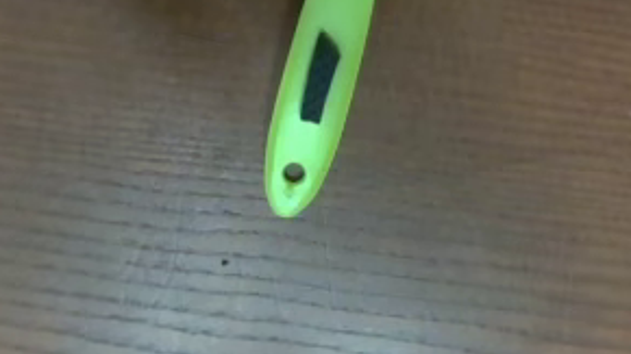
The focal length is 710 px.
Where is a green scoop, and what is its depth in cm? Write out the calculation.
Position in the image: (329, 44)
Endpoints: (294, 43), (360, 59)
Span in pixels = √((360 - 294)² + (59 - 43)²) = 68 px
Physical span ≈ 1.9 cm
Depth = focal length · physical span / span in pixels = 710 · 1.9 / 68 = 19.8 cm
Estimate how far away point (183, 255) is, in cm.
22.7
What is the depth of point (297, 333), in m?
0.240
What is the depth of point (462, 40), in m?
0.215
